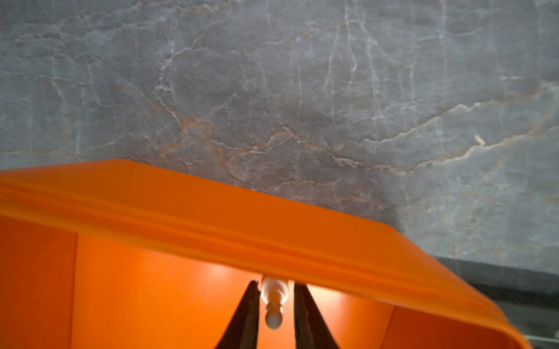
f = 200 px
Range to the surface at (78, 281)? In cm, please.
11

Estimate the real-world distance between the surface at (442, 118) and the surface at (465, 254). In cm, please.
7

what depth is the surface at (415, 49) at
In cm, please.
9

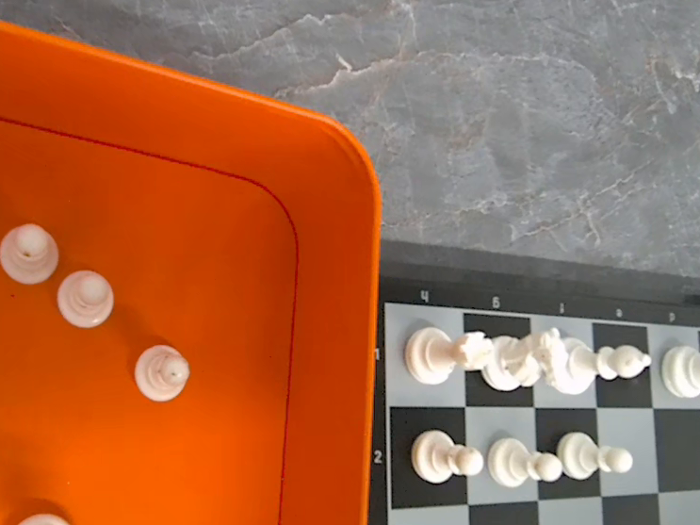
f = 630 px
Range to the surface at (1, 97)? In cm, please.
16

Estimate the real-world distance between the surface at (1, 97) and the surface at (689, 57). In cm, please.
33

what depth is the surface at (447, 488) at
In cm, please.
22

